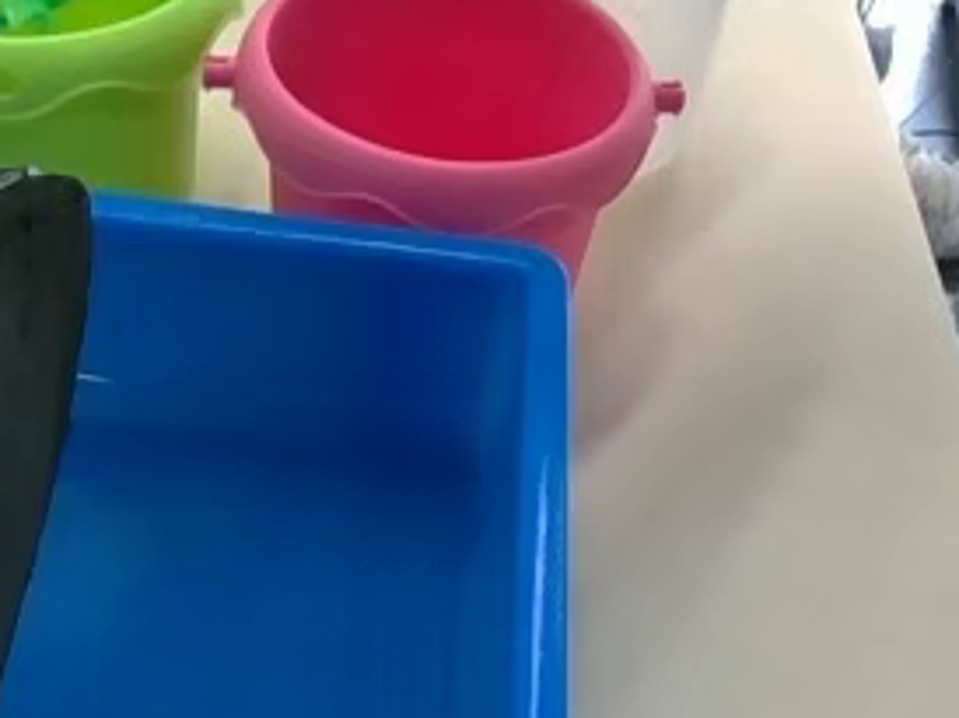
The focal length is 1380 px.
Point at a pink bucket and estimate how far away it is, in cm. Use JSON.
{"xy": [421, 92], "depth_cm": 41.9}
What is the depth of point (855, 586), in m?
0.37
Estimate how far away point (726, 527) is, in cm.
38.0
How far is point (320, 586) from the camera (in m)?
0.33
